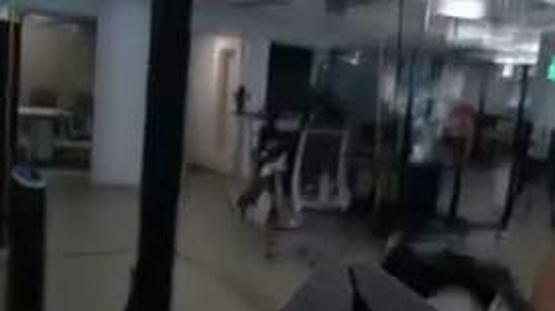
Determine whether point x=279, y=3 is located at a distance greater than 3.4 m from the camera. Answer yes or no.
Yes.
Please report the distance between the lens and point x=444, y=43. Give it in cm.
Around 506.2 cm.
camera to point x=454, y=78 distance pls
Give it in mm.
It's 5060 mm away.
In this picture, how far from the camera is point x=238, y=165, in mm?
It's 5496 mm away.
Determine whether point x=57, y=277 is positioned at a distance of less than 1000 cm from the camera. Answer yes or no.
Yes.
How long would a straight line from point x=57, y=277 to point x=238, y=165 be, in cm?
approx 196.8 cm
